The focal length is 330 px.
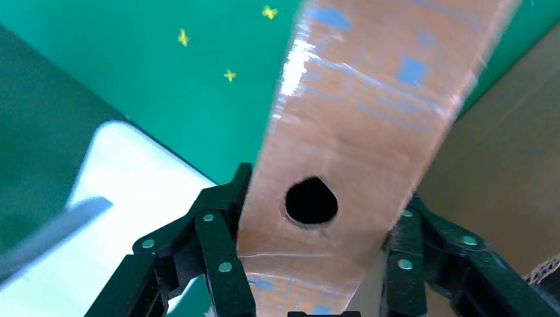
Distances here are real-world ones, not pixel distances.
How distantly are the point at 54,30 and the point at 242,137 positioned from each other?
254 mm

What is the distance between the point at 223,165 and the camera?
0.406 metres

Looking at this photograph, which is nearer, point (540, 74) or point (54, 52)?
point (540, 74)

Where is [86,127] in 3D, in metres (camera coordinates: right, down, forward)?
(-0.258, -0.041, 0.437)

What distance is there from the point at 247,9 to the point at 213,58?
0.063m

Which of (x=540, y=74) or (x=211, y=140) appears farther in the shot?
(x=211, y=140)

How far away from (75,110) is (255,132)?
248mm

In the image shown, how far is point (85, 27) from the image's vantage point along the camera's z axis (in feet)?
1.229

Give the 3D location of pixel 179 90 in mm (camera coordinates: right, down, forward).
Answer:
(-115, -79, 379)

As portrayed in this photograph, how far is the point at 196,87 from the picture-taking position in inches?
14.61

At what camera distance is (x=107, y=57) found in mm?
385

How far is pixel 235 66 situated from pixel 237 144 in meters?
0.091

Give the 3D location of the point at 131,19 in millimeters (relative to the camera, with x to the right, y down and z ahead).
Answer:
(-160, -151, 356)

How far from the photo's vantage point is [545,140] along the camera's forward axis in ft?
0.990

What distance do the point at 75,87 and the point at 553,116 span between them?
52.6 cm

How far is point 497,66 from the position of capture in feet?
0.939

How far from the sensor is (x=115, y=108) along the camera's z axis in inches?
16.28

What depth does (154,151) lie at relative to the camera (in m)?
0.424

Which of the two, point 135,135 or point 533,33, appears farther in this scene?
point 135,135

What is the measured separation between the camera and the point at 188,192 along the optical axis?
1.432 feet

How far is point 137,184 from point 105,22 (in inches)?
8.15
